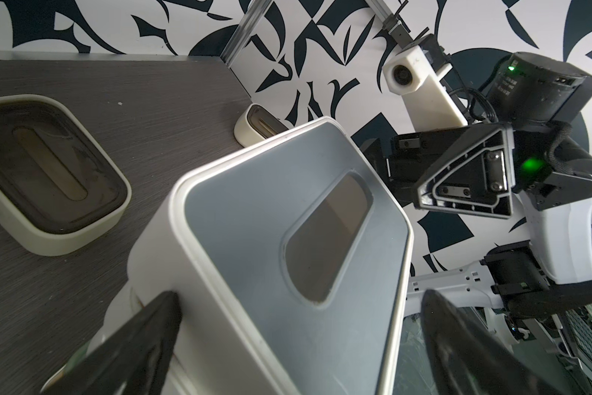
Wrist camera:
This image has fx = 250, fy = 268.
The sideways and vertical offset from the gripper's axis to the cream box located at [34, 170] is 32 cm left and 6 cm down.
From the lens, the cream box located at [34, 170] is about 31 cm away.
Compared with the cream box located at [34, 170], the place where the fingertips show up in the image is lower.
